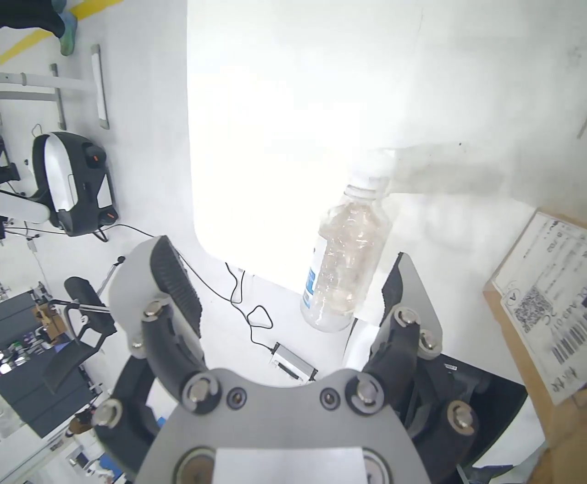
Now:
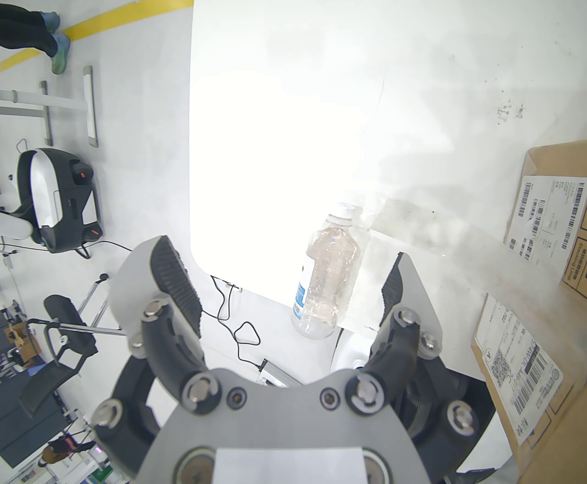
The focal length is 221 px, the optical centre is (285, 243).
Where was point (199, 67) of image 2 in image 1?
[196, 17]
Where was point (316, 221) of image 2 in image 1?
[333, 195]
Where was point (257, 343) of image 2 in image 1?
[270, 326]
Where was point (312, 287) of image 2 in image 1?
[325, 272]
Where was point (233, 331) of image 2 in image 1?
[246, 314]
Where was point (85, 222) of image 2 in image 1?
[100, 205]
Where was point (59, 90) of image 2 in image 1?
[69, 72]
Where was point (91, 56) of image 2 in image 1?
[98, 34]
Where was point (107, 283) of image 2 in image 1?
[122, 268]
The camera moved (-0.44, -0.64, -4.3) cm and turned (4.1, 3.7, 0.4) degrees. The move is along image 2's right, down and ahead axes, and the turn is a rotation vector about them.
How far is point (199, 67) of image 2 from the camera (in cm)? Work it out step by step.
In image 1: (196, 17)
Lens distortion: too large to triangulate
Depth ~ 31.1 cm
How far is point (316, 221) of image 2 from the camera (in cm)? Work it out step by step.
In image 1: (333, 195)
Lens distortion: small
Corrected for the turn = (333, 195) rotated by (-4.1, -3.7, -0.4) degrees = (317, 212)
Parallax in y = 212 - 221 = -9 px, too small to triangulate
Depth ~ 30.7 cm
